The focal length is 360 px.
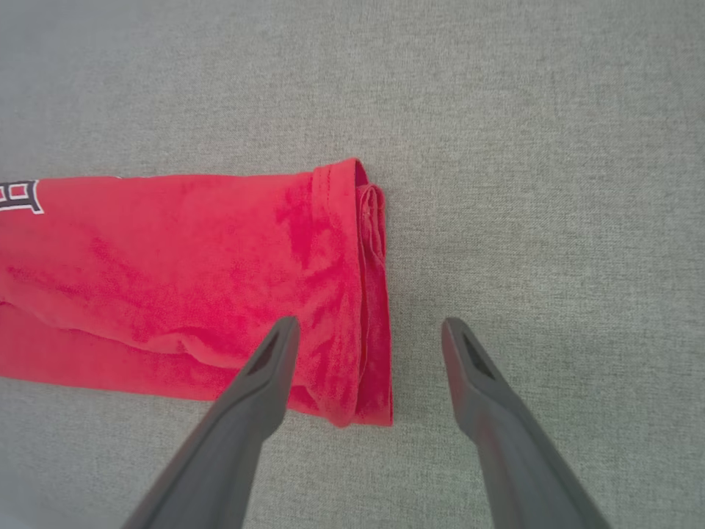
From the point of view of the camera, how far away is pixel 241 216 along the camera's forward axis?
0.18m

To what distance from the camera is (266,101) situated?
0.737 ft

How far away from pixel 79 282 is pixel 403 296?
185mm

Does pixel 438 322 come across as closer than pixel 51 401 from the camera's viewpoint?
Yes

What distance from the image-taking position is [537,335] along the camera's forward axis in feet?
0.51

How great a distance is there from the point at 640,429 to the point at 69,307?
292 millimetres

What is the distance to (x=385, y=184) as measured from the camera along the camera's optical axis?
0.622 feet

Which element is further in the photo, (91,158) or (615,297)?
(91,158)

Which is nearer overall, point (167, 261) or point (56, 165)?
point (167, 261)

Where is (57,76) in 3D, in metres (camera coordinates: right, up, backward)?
(-0.234, 0.149, -0.296)

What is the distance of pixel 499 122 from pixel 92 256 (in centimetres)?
23.5

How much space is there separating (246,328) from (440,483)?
115mm

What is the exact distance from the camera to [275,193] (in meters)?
0.18

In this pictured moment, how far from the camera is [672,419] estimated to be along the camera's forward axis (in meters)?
0.14

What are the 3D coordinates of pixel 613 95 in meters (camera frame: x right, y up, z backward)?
(0.127, 0.083, -0.174)

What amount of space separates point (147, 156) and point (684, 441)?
0.32 metres

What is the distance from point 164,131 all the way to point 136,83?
0.185 feet

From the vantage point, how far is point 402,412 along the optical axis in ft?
0.54

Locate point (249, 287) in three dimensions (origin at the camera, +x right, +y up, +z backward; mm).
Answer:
(-50, -11, -177)

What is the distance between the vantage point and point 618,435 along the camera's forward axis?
0.14 m

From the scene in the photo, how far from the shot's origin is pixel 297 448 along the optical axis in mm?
174
